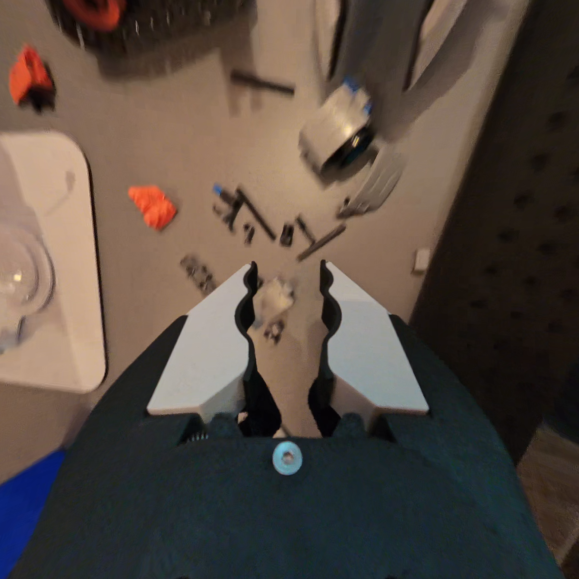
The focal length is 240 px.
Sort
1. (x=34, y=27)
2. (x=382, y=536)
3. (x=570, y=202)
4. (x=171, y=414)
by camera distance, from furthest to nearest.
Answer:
(x=34, y=27) > (x=570, y=202) > (x=171, y=414) > (x=382, y=536)

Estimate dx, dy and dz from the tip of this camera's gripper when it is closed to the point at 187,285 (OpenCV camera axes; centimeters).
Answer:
(-8.7, 1.2, 5.4)

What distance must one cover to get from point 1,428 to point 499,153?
506 mm

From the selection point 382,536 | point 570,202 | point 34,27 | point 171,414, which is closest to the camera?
point 382,536

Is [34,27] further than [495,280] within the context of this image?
Yes

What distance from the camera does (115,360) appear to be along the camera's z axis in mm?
228

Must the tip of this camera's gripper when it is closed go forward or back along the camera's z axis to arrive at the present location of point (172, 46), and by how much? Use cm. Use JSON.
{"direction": "forward", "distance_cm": 2.6}

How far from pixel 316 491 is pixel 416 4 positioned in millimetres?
253

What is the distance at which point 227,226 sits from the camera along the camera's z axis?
0.188 meters

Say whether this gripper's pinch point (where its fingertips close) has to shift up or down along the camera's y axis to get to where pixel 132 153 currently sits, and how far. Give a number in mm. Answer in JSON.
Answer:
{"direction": "up", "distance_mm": 94}

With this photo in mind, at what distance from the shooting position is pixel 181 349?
0.258 ft

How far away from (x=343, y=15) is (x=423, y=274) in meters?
0.154

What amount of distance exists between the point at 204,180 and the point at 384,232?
0.142 meters

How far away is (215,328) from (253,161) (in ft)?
0.480

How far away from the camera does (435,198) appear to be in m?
0.168

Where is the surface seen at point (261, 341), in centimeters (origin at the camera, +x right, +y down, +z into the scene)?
(-2.4, 4.4, 20.4)

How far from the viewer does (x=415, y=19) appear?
15.4 cm

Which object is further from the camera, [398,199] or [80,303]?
[80,303]

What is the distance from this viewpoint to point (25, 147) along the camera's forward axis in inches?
8.02

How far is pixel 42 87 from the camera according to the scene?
19.1 cm

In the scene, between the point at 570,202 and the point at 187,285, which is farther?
the point at 187,285

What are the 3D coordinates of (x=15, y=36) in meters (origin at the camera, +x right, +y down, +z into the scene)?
(-0.217, -0.200, 0.192)

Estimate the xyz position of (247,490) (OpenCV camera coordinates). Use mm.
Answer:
(-8, 37, 45)

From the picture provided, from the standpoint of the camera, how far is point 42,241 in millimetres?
215

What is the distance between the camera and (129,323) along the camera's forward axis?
220 mm

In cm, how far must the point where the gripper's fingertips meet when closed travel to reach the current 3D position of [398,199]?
9.3

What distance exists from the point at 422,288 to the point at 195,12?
251mm
